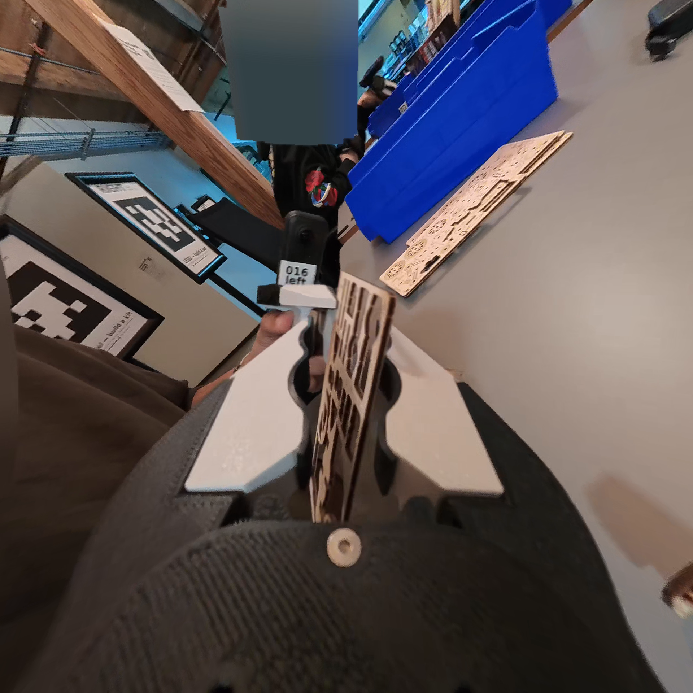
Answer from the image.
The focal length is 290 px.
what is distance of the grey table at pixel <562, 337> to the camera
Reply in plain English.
The depth of the grey table at pixel <562, 337> is 17.5 cm.
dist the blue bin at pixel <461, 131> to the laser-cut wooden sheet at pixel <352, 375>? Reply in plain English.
Going straight from the blue bin at pixel <461, 131> to the laser-cut wooden sheet at pixel <352, 375> covers 41.4 cm.
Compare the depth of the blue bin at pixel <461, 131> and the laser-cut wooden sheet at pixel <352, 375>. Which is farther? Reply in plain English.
Measured from the camera, the farther of the blue bin at pixel <461, 131> and the laser-cut wooden sheet at pixel <352, 375> is the blue bin.
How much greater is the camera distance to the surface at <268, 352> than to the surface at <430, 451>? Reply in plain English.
Along the depth axis, the surface at <268, 352> lies beyond the surface at <430, 451> by 3.5 cm.
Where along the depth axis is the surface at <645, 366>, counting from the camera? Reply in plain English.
From the viewpoint of this photo, the surface at <645, 366> is 13.7 cm away.
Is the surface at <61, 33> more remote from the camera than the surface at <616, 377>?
yep
